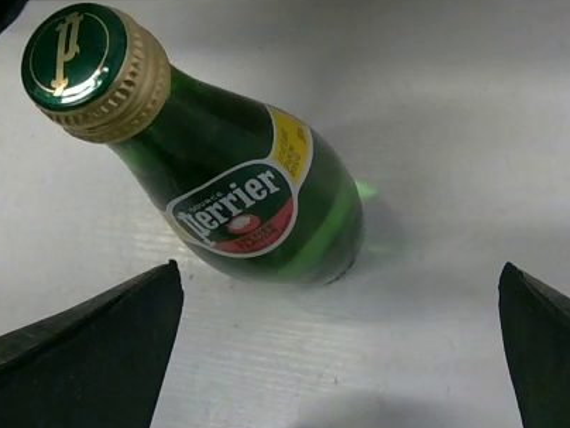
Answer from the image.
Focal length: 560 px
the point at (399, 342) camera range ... 26.4 centimetres
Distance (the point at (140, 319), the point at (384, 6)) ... 24.5 centimetres
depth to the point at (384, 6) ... 30.8 centimetres
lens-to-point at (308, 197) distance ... 19.2 centimetres
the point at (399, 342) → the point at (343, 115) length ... 12.4 centimetres
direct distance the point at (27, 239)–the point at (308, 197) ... 22.2 centimetres
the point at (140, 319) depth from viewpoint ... 12.8 centimetres
